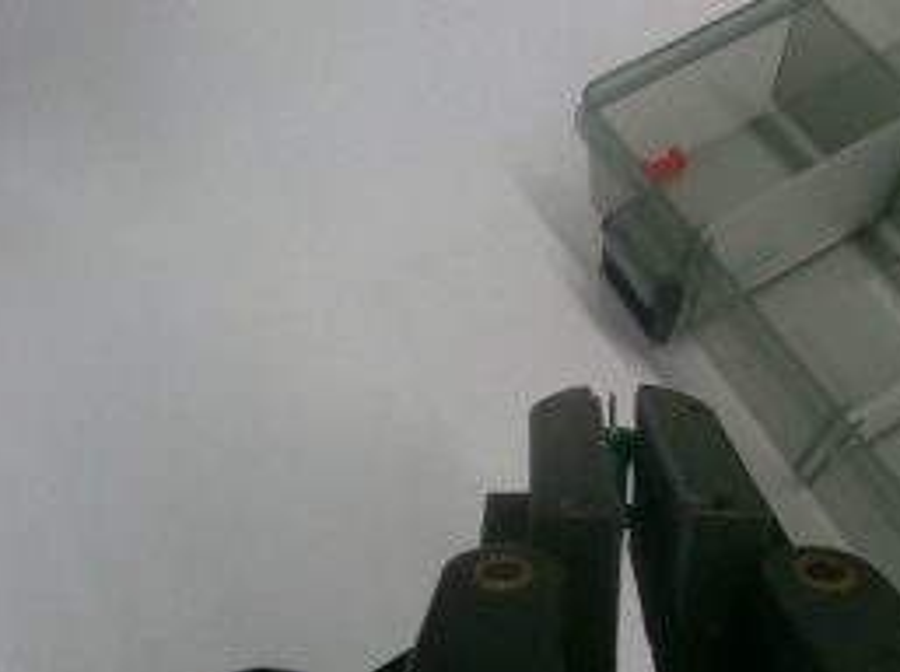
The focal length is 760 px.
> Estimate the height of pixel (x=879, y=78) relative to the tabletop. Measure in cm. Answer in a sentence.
Its height is 3.7 centimeters.
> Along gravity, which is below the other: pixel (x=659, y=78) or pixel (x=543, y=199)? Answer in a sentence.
It's pixel (x=543, y=199).
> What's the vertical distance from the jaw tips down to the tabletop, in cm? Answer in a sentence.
The tips are 7.0 centimeters up.
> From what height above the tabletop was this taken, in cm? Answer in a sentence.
The camera is at 17.7 centimeters.
